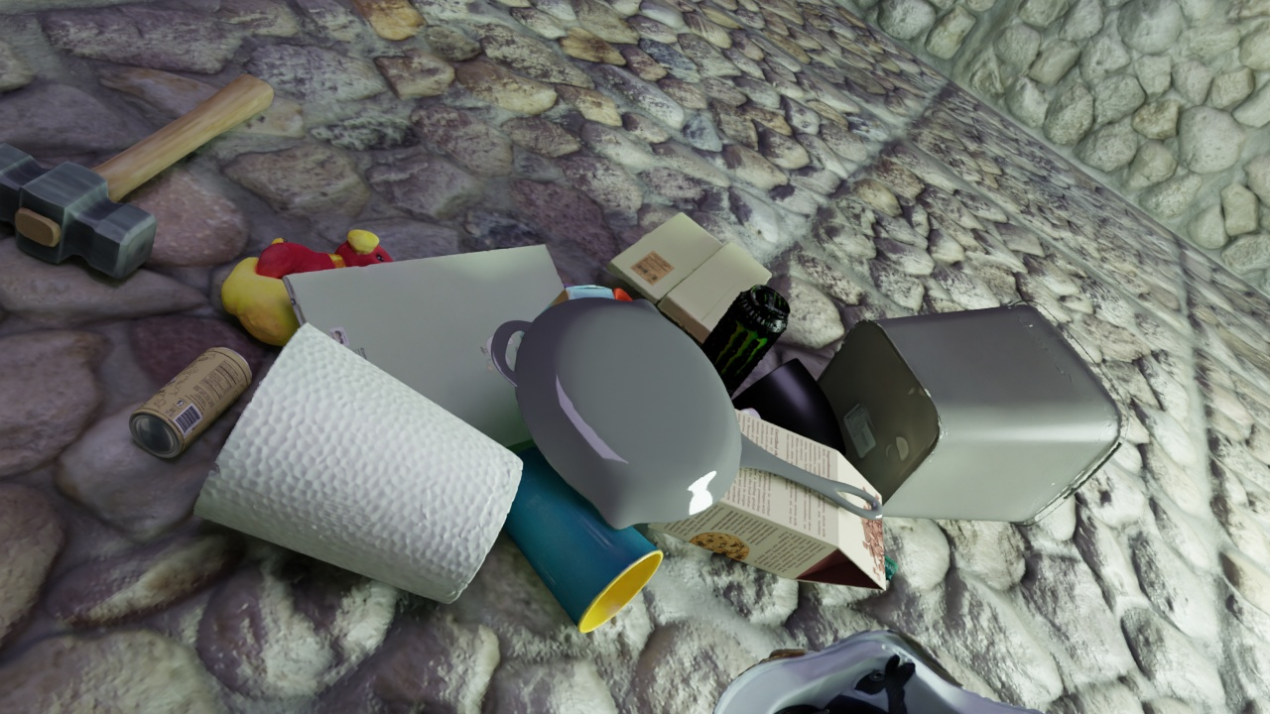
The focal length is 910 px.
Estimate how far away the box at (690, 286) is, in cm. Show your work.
Edges: (609, 265), (771, 276)
True size ≈ 17.6 cm
Apparent size = √((771 - 609)² + (276 - 265)²) = 162 px
Distance from the camera = focal length × true size / apparent size = 910 × 17.6 / 162 = 98.9 cm
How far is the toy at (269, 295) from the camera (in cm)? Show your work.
Edges: (244, 328), (369, 231)
True size ≈ 12.6 cm
Apparent size = √((369 - 244)² + (328 - 231)²) = 158 px
Distance from the camera = focal length × true size / apparent size = 910 × 12.6 / 158 = 72.6 cm
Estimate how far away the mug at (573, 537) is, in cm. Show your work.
Edges: (517, 453), (654, 573)
True size ≈ 13.1 cm
Apparent size = √((654 - 517)² + (573 - 453)²) = 182 px
Distance from the camera = focal length × true size / apparent size = 910 × 13.1 / 182 = 65.5 cm
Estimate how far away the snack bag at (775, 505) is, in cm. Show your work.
Edges: (650, 526), (887, 587)
True size ≈ 20.6 cm
Apparent size = √((887 - 650)² + (587 - 526)²) = 245 px
Distance from the camera = focal length × true size / apparent size = 910 × 20.6 / 245 = 76.5 cm
